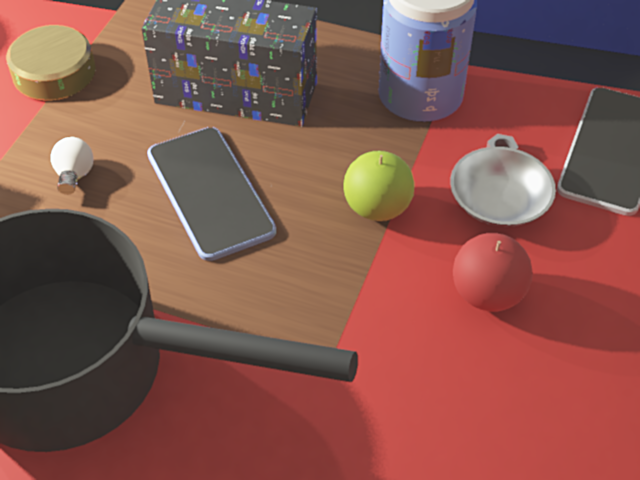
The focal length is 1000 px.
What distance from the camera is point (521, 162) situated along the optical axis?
943 millimetres

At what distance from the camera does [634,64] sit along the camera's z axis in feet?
7.12

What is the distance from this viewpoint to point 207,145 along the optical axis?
97.1cm

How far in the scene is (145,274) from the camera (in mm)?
764

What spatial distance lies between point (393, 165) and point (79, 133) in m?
0.32

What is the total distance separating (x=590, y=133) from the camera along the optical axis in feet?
3.22

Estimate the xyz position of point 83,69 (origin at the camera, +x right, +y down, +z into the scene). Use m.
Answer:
(-0.240, -0.173, 1.014)

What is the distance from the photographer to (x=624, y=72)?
215.5 cm

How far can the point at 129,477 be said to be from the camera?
29.99 inches

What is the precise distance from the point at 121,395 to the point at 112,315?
106mm

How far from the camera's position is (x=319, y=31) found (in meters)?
1.09

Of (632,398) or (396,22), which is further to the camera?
(396,22)

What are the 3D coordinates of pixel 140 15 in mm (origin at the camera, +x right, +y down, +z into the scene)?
(-199, -249, 1108)

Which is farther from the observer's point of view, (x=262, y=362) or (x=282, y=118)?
(x=282, y=118)

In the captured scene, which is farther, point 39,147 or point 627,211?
point 39,147

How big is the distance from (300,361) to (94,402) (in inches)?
6.55

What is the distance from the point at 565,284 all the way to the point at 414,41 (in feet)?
0.85

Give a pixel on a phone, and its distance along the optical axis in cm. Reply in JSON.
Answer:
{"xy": [606, 154], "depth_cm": 96.4}
